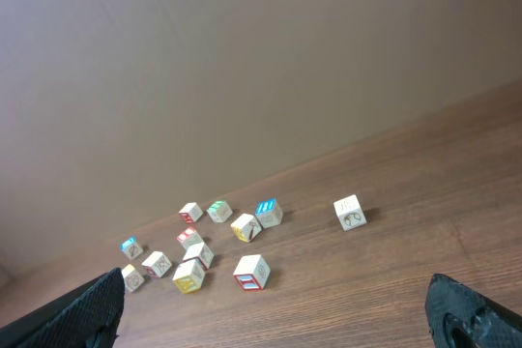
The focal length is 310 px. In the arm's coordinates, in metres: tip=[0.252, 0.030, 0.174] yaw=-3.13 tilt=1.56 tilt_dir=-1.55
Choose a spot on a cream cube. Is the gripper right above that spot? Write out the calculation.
Cream cube: pixel (251, 274)
Spot straight below the gripper: below the image
Offset right in the image ≈ -0.109 m
Offset up in the image ≈ 0.208 m
Image right, in the arm's axes = (cos(yaw), sin(yaw)) = (cos(-3.13), sin(-3.13)) = (-1.000, -0.012)
Image up, in the arm's axes = (-sin(yaw), cos(yaw)) = (0.012, -1.000)
Move = offset right × image right + offset up × image up = -0.109 × (-1.000, -0.012) + 0.208 × (0.012, -1.000) = (0.111, -0.207) m
Target = tip + move = (0.252, 0.030) + (0.111, -0.207) = (0.363, -0.177) m
Distance to move = √(0.111² + (-0.207)²) = 0.235 m
Lined up (within 0.02 m)? 0.235 ≥ 0.02, so no
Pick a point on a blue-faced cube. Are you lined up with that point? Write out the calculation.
Blue-faced cube: pixel (269, 212)
Spot straight below the gripper: below the image
Offset right in the image ≈ -0.090 m
Offset up in the image ≈ 0.331 m
Image right, in the arm's axes = (cos(yaw), sin(yaw)) = (cos(-3.13), sin(-3.13)) = (-1.000, -0.012)
Image up, in the arm's axes = (-sin(yaw), cos(yaw)) = (0.012, -1.000)
Move = offset right × image right + offset up × image up = -0.090 × (-1.000, -0.012) + 0.331 × (0.012, -1.000) = (0.094, -0.330) m
Target = tip + move = (0.252, 0.030) + (0.094, -0.330) = (0.346, -0.300) m
Distance to move = √(0.094² + (-0.330)²) = 0.343 m
Lined up (within 0.02 m)? 0.343 ≥ 0.02, so no
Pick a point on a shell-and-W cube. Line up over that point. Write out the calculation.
Shell-and-W cube: pixel (188, 275)
Spot straight below the gripper: below the image
Offset right in the image ≈ -0.209 m
Offset up in the image ≈ 0.250 m
Image right, in the arm's axes = (cos(yaw), sin(yaw)) = (cos(-3.13), sin(-3.13)) = (-1.000, -0.012)
Image up, in the arm's axes = (-sin(yaw), cos(yaw)) = (0.012, -1.000)
Move = offset right × image right + offset up × image up = -0.209 × (-1.000, -0.012) + 0.250 × (0.012, -1.000) = (0.212, -0.247) m
Target = tip + move = (0.252, 0.030) + (0.212, -0.247) = (0.464, -0.217) m
Distance to move = √(0.212² + (-0.247)²) = 0.326 m
Lined up already (within 0.02 m)? 0.326 ≥ 0.02, so no
